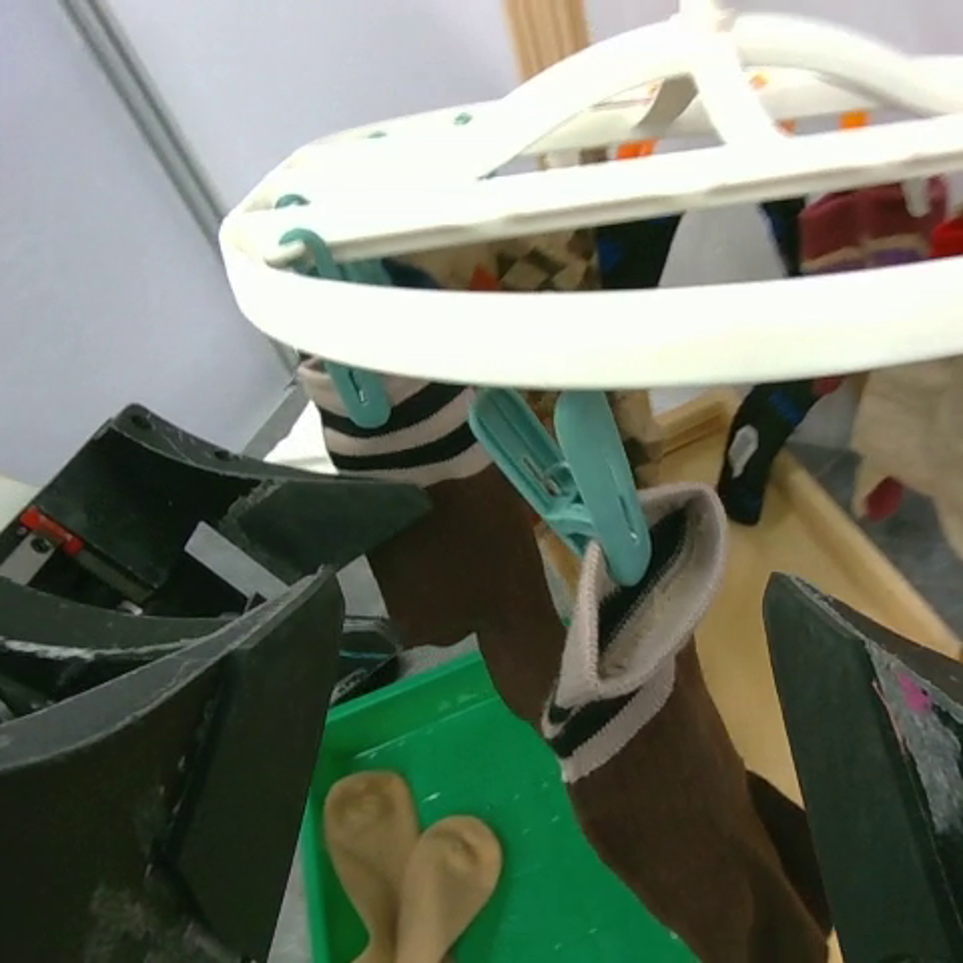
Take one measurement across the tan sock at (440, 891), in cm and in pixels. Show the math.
Physical size: about 5.7 cm
Opposite edges: (406, 880), (482, 905)
Apparent size = sqrt((482 - 406)^2 + (905 - 880)^2) = 80 px
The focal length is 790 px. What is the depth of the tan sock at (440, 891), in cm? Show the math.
Depth = focal length * physical size / apparent size = 790 * 5.7 / 80 = 56.3 cm
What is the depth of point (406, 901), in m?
0.544
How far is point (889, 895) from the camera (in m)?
0.095
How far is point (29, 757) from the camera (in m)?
0.068
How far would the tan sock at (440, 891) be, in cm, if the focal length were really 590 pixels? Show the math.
Depth = focal length * physical size / apparent size = 590 * 5.7 / 80 = 42.0 cm
